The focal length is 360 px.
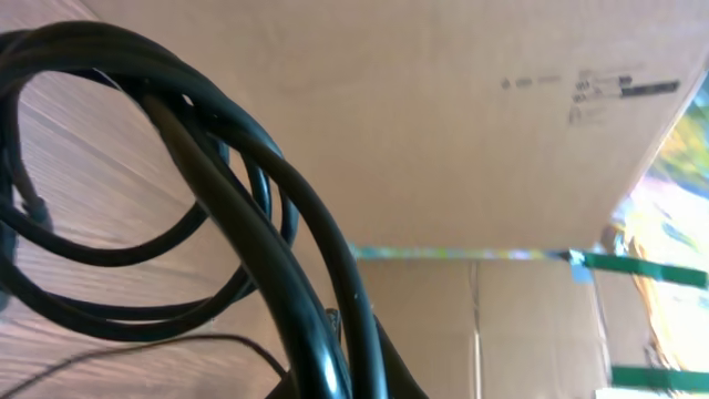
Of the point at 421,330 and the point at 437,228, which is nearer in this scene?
the point at 437,228

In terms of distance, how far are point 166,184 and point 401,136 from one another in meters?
0.399

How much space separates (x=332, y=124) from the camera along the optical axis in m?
0.642

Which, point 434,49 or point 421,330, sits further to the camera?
point 421,330

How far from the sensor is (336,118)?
2.055 feet

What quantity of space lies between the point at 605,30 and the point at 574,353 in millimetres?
777

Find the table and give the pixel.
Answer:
(100, 176)

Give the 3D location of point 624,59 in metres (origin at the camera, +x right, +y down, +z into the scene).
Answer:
(0.346, -0.181, 0.459)

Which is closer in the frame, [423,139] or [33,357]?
[33,357]

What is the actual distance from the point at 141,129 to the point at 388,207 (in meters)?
0.553

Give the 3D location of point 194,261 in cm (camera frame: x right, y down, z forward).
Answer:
(-27.5, 10.4, 61.2)

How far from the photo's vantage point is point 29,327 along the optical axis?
0.384m

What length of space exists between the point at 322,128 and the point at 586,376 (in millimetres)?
850

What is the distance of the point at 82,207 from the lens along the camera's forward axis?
1.452 feet

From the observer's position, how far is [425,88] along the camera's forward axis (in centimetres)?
54.2

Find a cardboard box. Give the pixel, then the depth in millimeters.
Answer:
[444,111], 581 millimeters

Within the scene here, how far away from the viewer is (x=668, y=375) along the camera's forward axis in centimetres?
80.5

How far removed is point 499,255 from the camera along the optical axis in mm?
1055

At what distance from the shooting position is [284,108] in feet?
2.030
